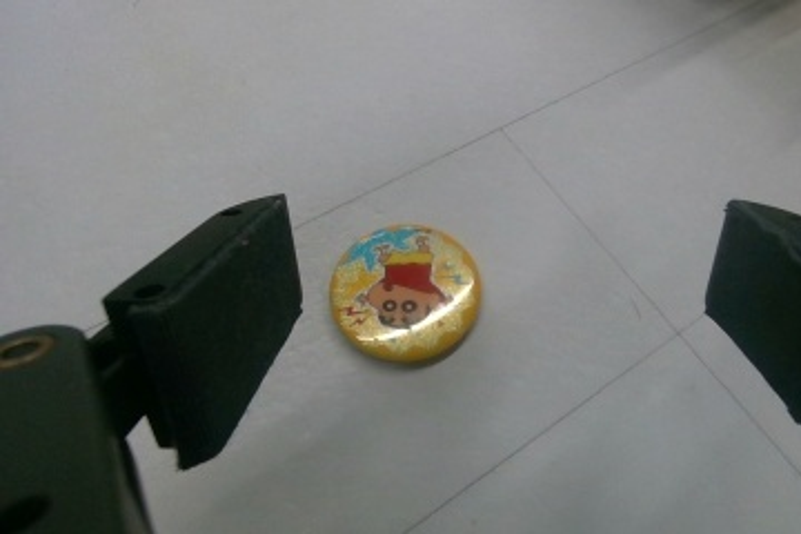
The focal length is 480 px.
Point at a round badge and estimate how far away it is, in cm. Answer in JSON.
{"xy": [403, 283], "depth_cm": 13.9}
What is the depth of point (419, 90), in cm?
18.3
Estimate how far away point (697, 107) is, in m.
0.185
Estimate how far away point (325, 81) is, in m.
0.183
